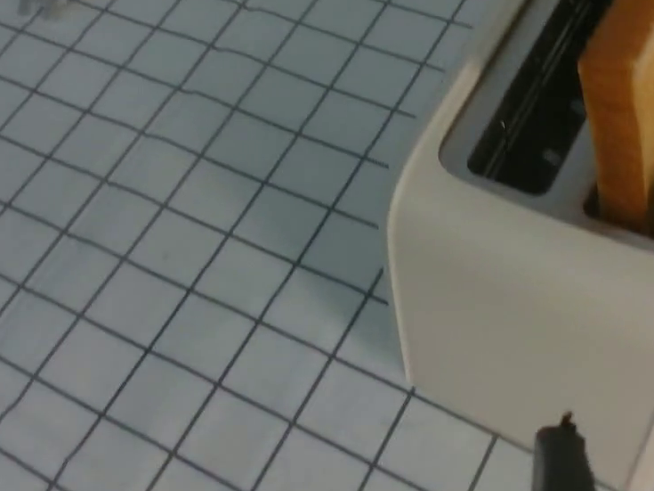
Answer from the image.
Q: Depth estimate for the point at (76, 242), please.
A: 20.4 inches
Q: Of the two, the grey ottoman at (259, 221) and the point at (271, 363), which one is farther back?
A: I don't see any grey ottoman in this image.
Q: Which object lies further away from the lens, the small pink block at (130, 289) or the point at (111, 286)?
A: I'd need a view that shows the small pink block, and this one doesn't.
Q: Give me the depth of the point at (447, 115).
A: 11.2 inches
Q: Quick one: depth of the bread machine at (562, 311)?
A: 9.8 inches
